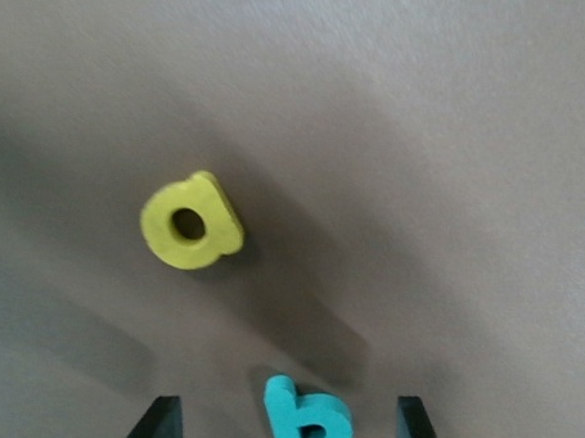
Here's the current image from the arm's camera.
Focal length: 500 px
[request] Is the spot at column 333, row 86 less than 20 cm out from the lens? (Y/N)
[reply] Y.
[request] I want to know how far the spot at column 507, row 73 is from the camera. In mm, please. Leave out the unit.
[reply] 135
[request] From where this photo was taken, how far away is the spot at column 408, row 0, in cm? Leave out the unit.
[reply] 13.0
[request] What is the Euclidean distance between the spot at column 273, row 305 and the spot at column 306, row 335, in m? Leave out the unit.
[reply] 0.015
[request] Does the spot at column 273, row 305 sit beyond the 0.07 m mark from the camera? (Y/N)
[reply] Y.
